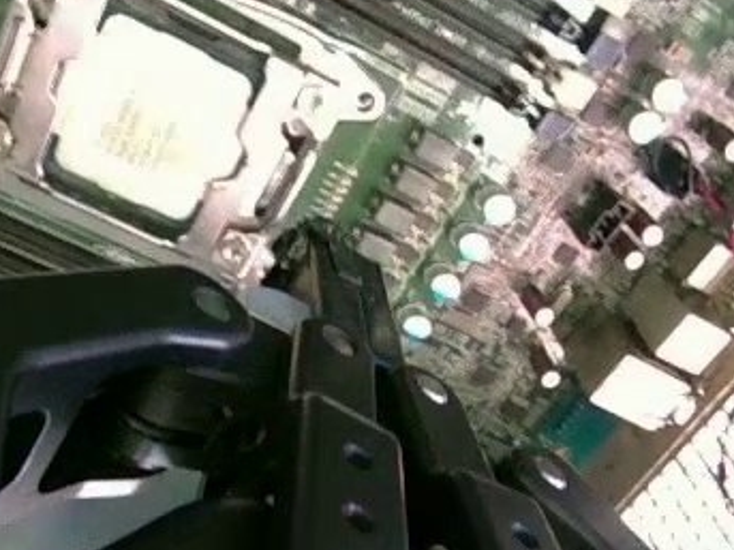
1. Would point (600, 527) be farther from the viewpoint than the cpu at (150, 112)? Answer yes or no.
no
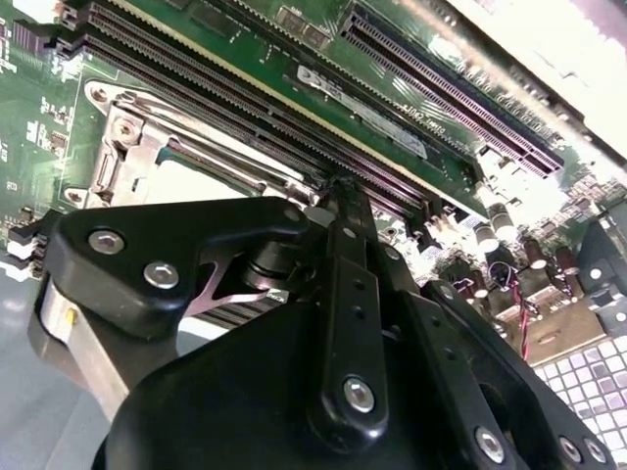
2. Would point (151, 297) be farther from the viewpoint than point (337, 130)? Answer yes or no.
no
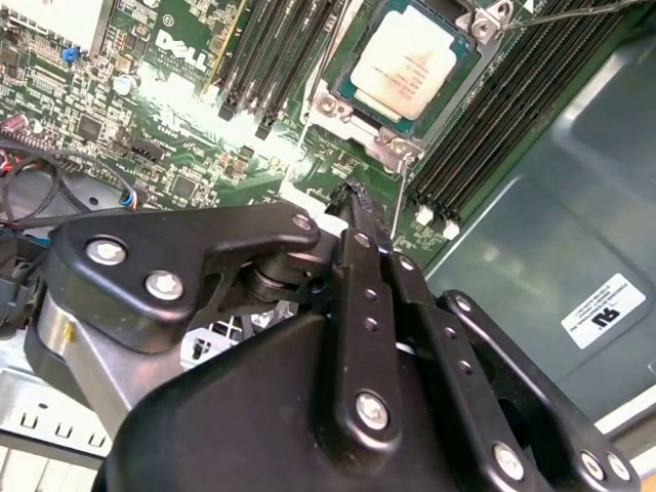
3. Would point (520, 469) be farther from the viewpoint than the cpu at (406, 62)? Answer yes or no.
no
